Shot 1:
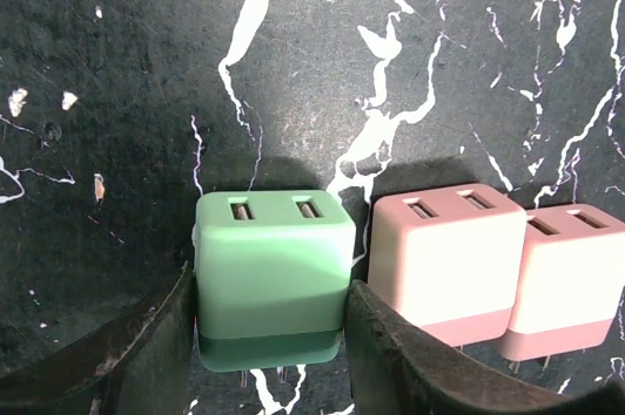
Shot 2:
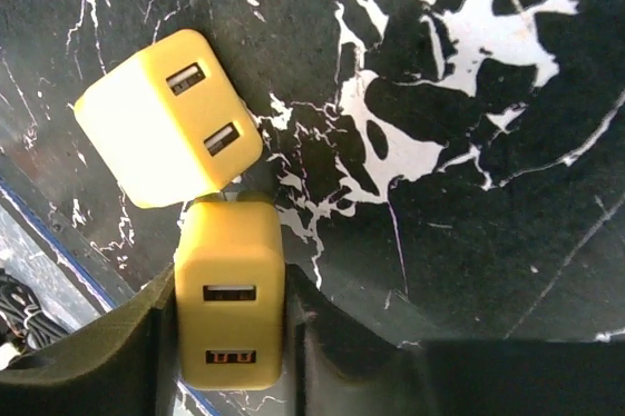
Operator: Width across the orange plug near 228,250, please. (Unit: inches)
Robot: 1.0 in
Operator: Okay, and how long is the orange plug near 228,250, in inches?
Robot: 2.0 in
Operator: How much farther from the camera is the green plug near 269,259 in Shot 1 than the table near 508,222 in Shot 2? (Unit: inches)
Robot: 1.1 in
